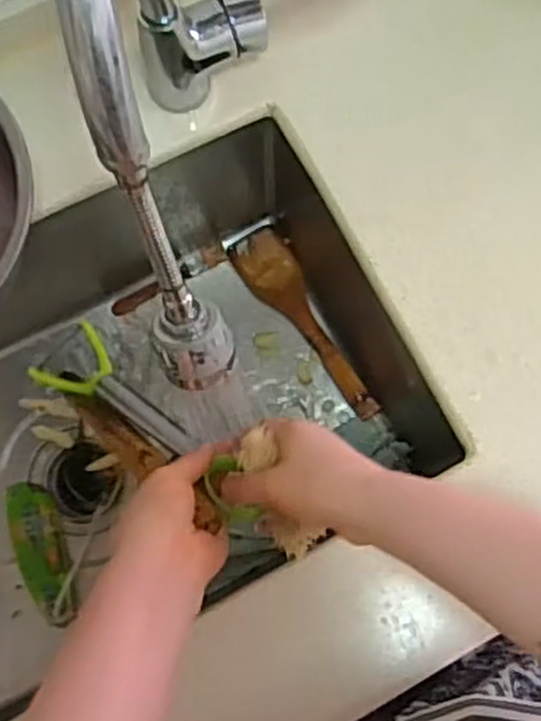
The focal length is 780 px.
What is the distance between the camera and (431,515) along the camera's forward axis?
42.7cm

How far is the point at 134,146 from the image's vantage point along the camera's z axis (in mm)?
372

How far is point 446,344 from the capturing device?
1.985 feet

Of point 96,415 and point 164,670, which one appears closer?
point 164,670

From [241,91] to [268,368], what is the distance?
300 millimetres

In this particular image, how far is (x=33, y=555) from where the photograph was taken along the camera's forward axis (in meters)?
0.807

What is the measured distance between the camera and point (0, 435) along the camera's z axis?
85.7 cm

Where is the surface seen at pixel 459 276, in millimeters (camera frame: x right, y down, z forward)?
(152, -67, 616)

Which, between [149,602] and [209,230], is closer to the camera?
[149,602]

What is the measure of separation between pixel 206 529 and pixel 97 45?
31.0 cm

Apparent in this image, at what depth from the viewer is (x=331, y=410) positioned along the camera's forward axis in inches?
32.53

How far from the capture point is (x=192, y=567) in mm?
485

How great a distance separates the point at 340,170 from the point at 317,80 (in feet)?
0.262

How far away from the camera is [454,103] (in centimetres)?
64.7

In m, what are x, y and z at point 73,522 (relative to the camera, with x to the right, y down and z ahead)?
(-0.200, 0.166, 0.813)

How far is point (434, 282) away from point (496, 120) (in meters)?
0.151

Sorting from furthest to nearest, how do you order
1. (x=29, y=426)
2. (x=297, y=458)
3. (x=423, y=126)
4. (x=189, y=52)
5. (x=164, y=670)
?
(x=29, y=426) → (x=423, y=126) → (x=189, y=52) → (x=297, y=458) → (x=164, y=670)

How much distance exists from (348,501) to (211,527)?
0.371 feet

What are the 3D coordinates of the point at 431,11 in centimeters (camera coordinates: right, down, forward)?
(13.7, -29.5, 65.8)

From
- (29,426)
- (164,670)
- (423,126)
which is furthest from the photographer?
(29,426)

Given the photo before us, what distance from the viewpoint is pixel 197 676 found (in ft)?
1.900

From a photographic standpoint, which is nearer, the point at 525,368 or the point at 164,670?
the point at 164,670

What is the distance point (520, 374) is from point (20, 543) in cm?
52.5
